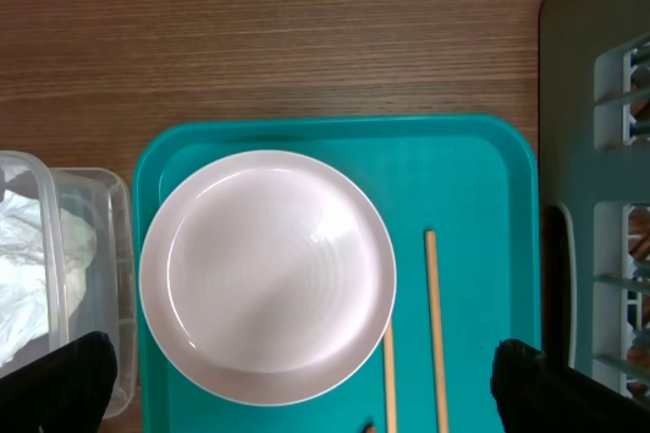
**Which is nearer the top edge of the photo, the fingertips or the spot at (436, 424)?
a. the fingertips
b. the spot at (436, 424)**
a

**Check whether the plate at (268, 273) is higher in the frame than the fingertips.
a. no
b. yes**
b

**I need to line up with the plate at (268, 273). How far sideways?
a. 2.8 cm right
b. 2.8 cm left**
b

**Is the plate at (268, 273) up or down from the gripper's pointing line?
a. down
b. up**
a

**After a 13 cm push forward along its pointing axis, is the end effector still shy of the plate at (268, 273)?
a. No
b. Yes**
b

